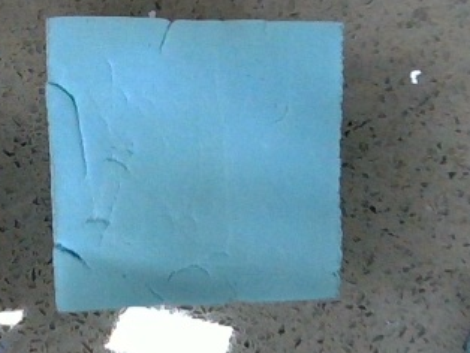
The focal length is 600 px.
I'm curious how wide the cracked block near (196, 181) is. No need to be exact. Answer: About 6 centimeters.
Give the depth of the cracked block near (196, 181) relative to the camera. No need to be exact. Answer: Estimated at 12 centimeters.
